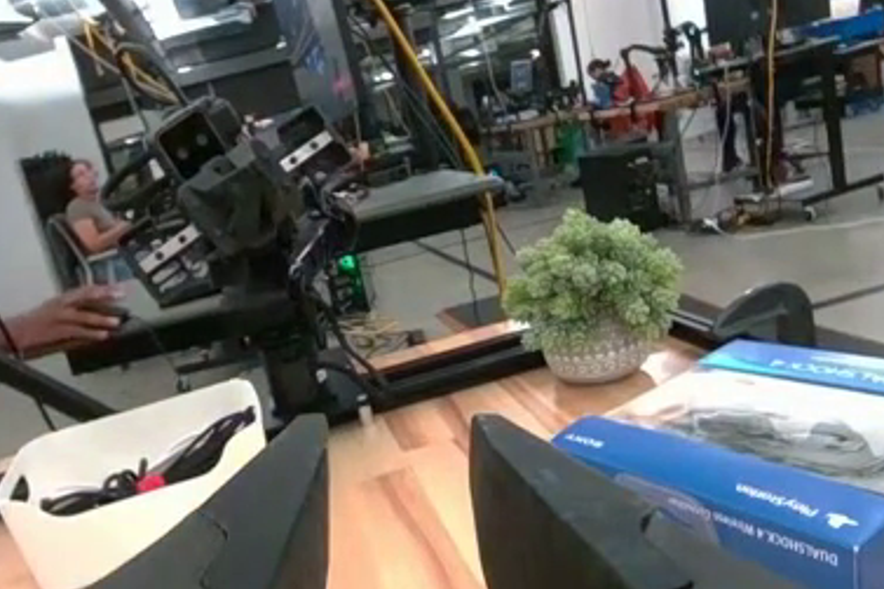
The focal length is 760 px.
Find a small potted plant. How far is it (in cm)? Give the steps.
Pixel: (594, 294)
Endpoints: (541, 348), (652, 237)
Size in pixels = √((652 - 541)² + (348 - 237)²) = 157 px
Real size ≈ 13.1 cm
Distance from the camera = focal length · real size / size in pixels = 760 · 13.1 / 157 = 63.4 cm
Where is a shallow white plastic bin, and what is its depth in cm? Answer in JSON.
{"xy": [73, 545], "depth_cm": 51.8}
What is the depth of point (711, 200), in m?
4.789
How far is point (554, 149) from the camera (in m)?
5.659
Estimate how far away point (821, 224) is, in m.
4.177
